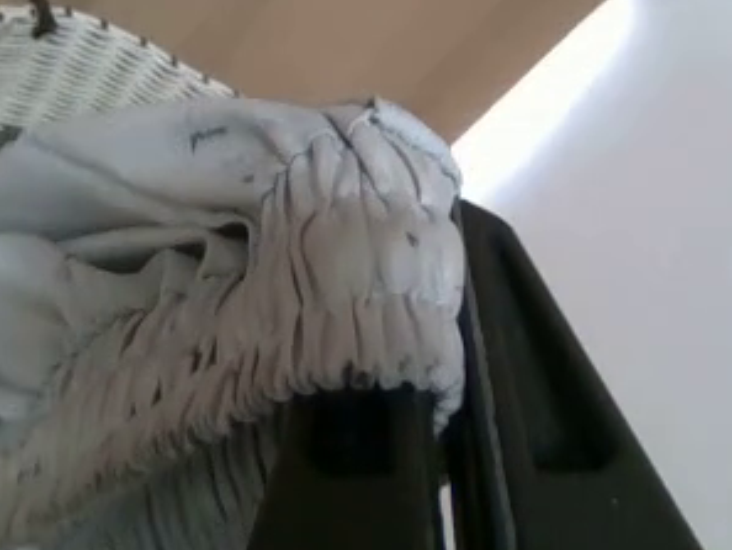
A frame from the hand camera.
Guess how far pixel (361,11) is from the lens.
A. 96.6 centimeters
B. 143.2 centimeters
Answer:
A
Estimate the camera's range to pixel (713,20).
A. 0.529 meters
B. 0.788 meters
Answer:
B
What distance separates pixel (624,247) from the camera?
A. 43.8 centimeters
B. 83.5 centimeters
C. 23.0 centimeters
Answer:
B
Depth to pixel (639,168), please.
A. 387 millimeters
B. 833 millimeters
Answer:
B
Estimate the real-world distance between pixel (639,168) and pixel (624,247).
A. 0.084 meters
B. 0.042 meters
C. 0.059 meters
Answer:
A
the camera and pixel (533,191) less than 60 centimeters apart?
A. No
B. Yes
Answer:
A
